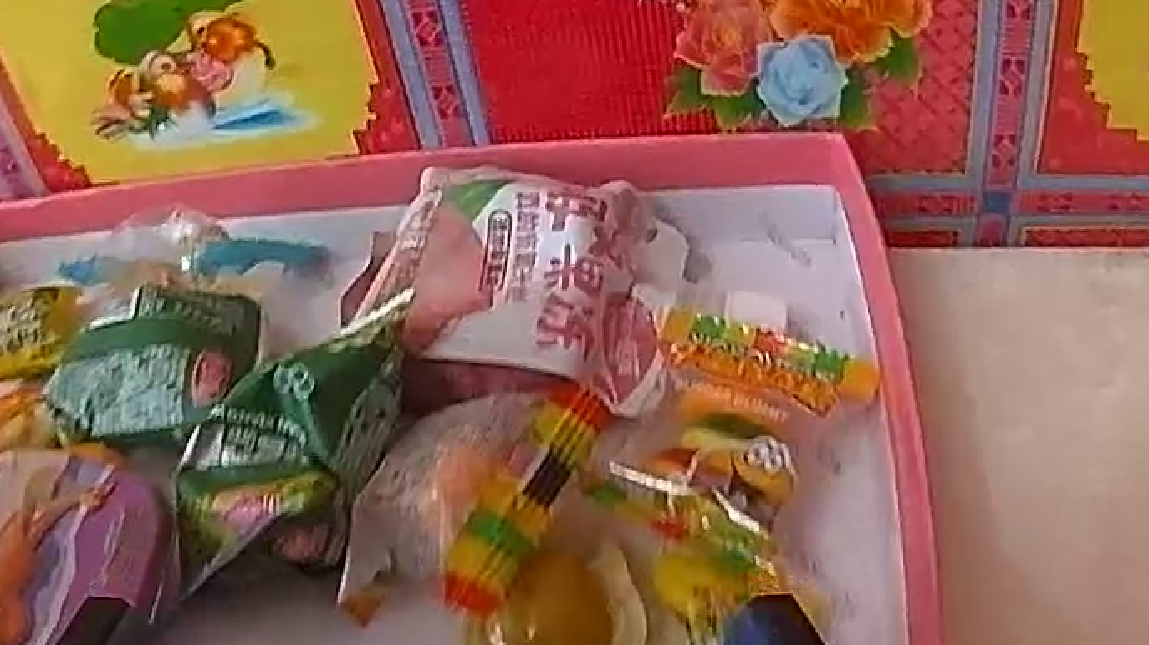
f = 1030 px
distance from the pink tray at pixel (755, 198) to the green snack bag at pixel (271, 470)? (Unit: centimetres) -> Looks like 14.4 centimeters.
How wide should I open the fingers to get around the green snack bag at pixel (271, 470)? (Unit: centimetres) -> Looks like 4.5 centimeters.
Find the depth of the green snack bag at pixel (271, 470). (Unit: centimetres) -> About 20.7 centimeters.
